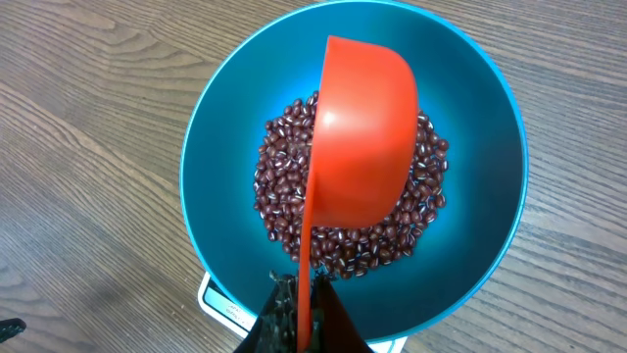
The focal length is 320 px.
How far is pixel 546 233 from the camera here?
0.689ft

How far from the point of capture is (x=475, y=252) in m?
0.144

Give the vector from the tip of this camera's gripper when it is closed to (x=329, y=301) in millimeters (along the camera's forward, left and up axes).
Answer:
(-22, -4, 6)

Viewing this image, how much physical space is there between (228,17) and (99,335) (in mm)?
324

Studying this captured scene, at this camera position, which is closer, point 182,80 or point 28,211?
point 182,80

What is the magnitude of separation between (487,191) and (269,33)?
140mm

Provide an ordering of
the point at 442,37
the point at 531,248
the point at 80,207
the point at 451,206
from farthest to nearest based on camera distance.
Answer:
1. the point at 80,207
2. the point at 531,248
3. the point at 451,206
4. the point at 442,37

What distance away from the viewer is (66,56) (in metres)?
0.362

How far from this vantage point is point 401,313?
0.482 ft

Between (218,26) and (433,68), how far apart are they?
0.227m

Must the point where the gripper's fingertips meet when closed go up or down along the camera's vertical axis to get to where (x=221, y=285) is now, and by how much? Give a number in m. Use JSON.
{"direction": "down", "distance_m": 0.019}

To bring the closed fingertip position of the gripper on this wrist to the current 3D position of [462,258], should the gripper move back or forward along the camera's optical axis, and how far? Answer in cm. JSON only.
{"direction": "forward", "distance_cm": 5.7}

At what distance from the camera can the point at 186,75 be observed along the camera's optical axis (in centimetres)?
31.1

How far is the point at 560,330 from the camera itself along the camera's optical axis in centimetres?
20.0

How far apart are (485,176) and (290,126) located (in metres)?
0.119

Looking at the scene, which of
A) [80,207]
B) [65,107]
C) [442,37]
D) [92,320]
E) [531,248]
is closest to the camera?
[442,37]

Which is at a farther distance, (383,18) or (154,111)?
(154,111)

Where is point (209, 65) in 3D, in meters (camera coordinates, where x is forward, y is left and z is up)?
(0.305, 0.098, 0.106)

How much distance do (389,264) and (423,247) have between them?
0.074ft

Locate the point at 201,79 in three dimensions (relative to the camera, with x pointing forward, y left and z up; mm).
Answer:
(305, 106, 91)

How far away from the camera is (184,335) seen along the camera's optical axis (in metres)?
0.267

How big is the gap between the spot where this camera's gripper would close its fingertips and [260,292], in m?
0.080

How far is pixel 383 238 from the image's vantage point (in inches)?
7.62

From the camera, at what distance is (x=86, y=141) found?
33.2 cm

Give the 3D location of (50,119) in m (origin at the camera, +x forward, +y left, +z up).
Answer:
(0.352, 0.292, 0.062)

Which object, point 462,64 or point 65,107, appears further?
point 65,107

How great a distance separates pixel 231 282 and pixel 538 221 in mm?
201
